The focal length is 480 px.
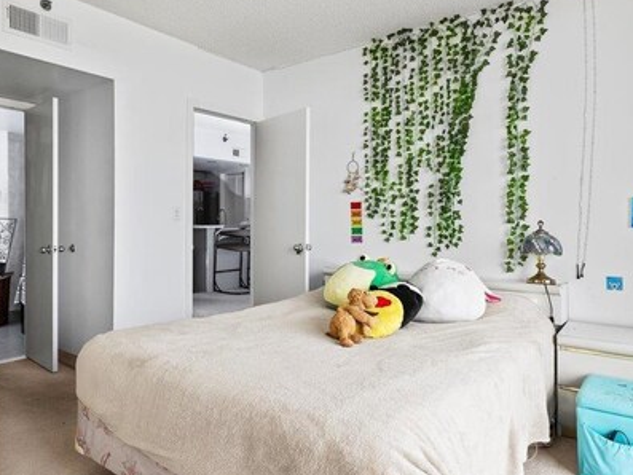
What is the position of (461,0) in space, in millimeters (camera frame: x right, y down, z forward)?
(942, -1552, 3229)

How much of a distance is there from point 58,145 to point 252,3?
203 cm

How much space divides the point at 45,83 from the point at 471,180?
3221mm

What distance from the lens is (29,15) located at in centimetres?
296

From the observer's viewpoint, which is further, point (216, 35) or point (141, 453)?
point (216, 35)

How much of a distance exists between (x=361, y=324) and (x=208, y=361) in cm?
74

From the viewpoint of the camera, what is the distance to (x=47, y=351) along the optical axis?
3769 mm

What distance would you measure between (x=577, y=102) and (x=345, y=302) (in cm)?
189

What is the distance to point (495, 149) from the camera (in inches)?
133

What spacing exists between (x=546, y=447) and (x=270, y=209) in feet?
9.06

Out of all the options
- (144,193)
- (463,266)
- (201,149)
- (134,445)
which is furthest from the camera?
(201,149)

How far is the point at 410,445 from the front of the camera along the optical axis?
126 cm

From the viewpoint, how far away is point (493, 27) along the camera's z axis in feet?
11.0

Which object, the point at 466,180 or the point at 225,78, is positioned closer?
the point at 466,180

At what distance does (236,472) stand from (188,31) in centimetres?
328

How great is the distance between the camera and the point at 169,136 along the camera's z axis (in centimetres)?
382

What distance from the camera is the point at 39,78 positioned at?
342cm

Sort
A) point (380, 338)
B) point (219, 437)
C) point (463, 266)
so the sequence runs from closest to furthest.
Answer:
point (219, 437) < point (380, 338) < point (463, 266)

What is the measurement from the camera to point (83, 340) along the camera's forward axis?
12.6 feet

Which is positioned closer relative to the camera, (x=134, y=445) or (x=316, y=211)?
(x=134, y=445)

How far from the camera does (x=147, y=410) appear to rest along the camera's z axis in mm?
1730

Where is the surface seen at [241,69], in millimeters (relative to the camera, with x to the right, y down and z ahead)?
(-704, -1557, 4460)

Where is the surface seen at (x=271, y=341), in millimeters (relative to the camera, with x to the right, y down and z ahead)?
(-197, 450, 2077)
